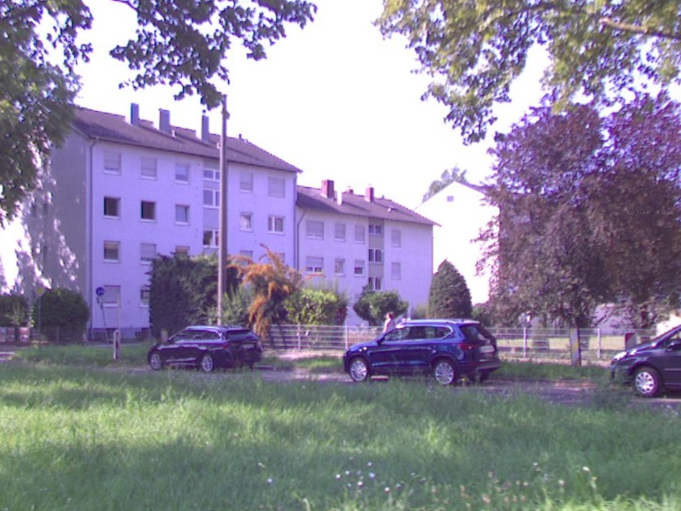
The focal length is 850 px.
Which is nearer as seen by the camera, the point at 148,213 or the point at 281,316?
the point at 281,316

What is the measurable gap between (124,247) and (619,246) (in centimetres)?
3283

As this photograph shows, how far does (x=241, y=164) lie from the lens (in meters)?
61.7

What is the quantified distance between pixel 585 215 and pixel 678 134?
3798mm

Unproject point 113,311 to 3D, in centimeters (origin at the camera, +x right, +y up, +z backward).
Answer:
(-1449, -346, -5365)

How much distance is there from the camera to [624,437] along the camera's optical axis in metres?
7.03

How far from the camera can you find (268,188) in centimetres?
6410

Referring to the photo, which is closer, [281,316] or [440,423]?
[440,423]

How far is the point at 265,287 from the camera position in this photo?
3723 centimetres

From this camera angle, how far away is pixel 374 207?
253 ft

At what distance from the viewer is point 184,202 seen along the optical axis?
58214 mm

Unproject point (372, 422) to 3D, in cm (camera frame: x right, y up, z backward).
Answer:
(30, -157, -815)

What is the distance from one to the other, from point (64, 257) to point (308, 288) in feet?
71.9

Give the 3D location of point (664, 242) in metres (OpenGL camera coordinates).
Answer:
(11.27, 0.44, -30.17)

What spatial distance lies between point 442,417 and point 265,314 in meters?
29.9

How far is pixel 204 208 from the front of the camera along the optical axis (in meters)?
59.6

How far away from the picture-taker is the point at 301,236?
217ft

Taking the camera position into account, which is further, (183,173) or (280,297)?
(183,173)

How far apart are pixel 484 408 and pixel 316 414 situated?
181 centimetres

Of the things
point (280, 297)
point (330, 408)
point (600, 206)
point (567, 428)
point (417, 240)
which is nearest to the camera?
point (567, 428)

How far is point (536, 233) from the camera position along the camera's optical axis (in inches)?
1218

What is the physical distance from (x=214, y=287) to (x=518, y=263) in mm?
14605

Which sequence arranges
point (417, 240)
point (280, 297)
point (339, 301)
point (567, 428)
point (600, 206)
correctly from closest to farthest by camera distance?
point (567, 428) < point (600, 206) < point (280, 297) < point (339, 301) < point (417, 240)
